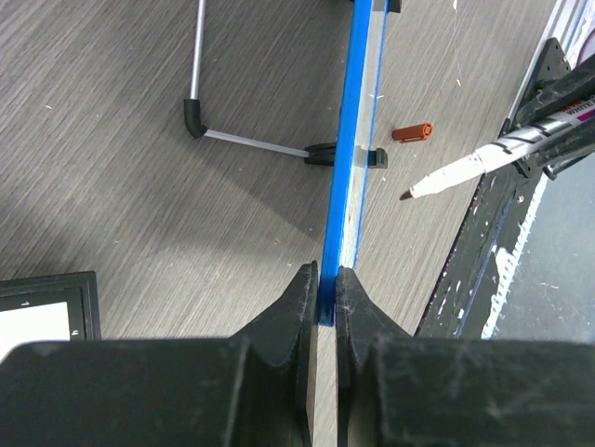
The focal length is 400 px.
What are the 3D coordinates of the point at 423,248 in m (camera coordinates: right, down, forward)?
(0.134, 0.026, 0.415)

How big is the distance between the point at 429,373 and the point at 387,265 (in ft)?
1.198

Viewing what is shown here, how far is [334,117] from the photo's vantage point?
1.135ft

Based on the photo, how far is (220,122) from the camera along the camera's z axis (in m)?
0.293

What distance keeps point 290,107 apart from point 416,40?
6.73 inches

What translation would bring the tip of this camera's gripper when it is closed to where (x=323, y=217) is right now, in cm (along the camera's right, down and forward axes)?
(1.3, -2.4, 19.7)

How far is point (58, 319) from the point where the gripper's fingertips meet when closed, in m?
0.166

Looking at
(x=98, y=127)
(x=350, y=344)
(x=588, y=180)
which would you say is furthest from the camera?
(x=588, y=180)

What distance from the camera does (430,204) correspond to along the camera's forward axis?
0.418m

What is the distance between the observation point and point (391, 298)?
1.292ft

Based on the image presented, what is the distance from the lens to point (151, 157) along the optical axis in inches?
10.64

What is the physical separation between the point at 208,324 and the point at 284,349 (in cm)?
23.4

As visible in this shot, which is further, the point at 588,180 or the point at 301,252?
the point at 588,180

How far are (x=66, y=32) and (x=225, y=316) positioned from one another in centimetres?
20.5

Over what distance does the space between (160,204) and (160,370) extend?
255 millimetres

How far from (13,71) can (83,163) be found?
0.058 metres

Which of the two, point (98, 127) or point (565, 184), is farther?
point (565, 184)

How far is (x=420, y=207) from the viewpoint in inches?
16.14

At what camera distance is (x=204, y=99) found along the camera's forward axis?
0.287 metres

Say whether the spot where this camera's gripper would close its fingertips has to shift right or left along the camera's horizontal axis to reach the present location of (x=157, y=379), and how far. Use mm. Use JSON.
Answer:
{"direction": "left", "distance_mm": 21}

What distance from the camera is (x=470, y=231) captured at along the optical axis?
45.6 centimetres

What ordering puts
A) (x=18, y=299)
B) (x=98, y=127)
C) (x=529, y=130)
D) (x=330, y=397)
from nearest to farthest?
(x=330, y=397)
(x=529, y=130)
(x=18, y=299)
(x=98, y=127)

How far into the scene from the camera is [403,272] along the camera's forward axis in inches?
15.78

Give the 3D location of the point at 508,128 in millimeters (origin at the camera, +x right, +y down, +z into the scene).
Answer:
(269, -120, 490)

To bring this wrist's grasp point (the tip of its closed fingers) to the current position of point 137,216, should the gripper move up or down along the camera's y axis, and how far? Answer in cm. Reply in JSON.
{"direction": "up", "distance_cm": 2.3}

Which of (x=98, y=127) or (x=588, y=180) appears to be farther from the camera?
(x=588, y=180)

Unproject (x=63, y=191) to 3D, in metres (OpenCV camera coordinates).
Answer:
(-0.136, -0.019, 0.246)
